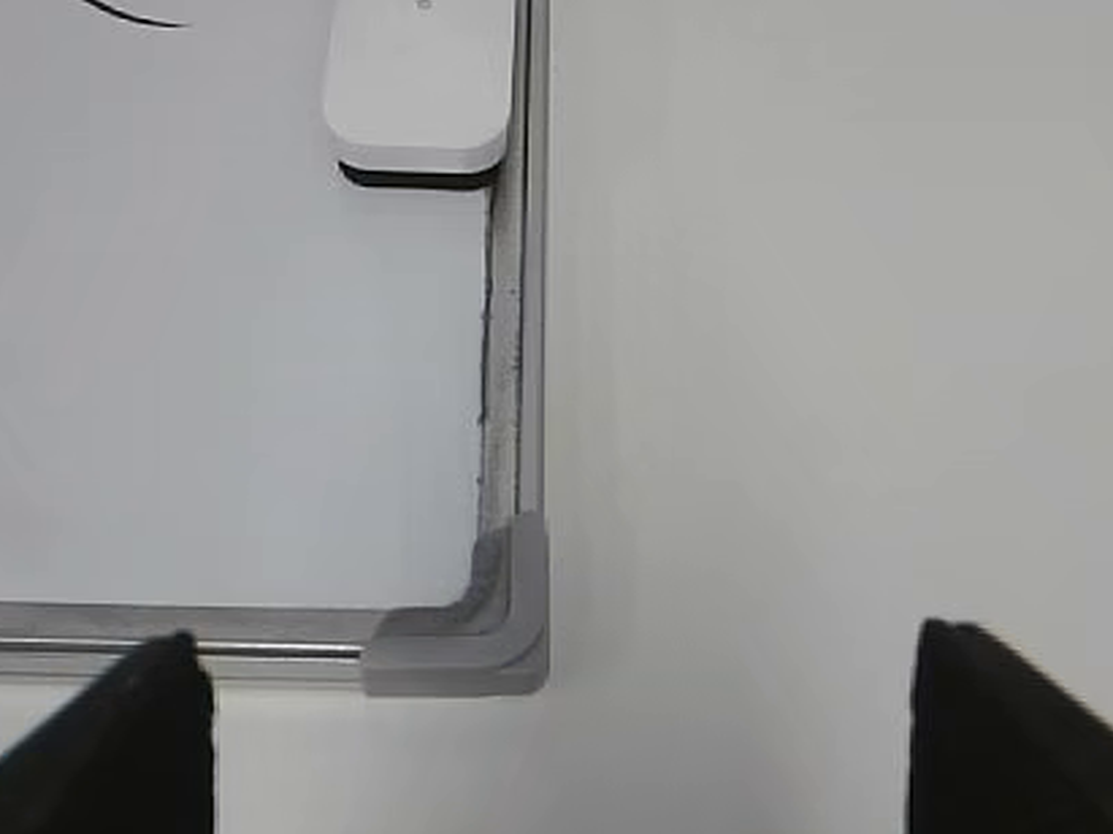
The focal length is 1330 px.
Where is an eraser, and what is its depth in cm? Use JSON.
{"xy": [423, 31], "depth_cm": 45.4}
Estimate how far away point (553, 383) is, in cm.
40.3
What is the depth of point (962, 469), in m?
0.392
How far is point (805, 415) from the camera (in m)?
0.400
